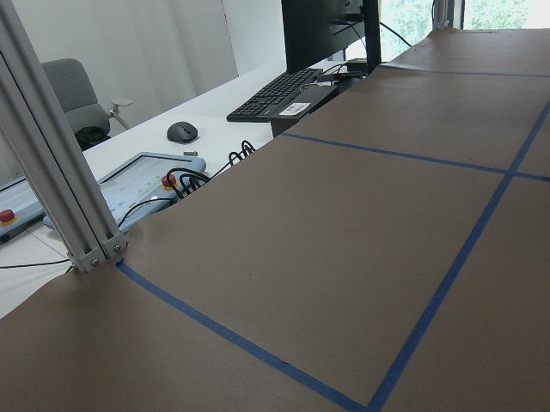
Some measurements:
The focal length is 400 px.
The distance from the camera to the spot at pixel (337, 155) is 65.7 centimetres.
The actual distance between the spot at pixel (64, 188) and the spot at pixel (294, 173) is close to 32.5 centimetres.
Between the spot at pixel (294, 173) and the spot at pixel (223, 399), the nearer to the camera turns out to be the spot at pixel (223, 399).
